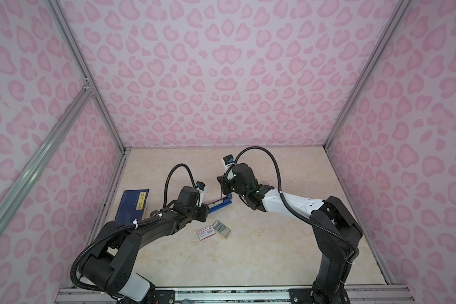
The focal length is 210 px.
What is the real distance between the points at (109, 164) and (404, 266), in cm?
136.5
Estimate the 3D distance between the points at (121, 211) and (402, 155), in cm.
116.0
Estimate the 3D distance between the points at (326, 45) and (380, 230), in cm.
79.2
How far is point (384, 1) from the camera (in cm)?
75.3
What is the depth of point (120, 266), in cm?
43.8
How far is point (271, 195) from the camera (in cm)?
65.0
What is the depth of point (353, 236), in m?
0.501
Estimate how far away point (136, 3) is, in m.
0.750
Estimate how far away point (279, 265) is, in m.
0.832
